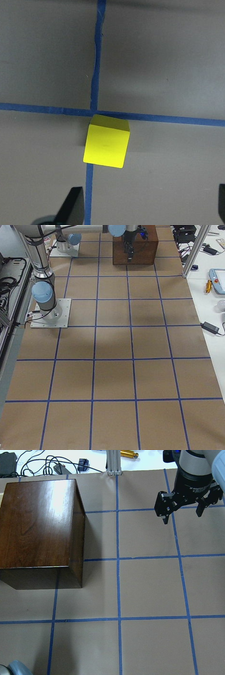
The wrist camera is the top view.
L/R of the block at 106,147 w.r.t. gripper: Left
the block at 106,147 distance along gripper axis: 102 millimetres
